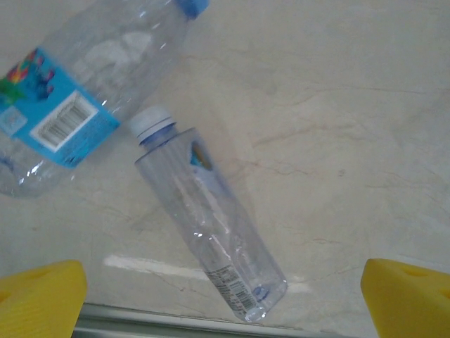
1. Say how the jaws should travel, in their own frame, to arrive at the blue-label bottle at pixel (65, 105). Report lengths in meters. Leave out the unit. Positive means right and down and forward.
[-0.095, -0.034, 0.098]
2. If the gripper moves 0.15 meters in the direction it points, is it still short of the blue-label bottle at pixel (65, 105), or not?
No.
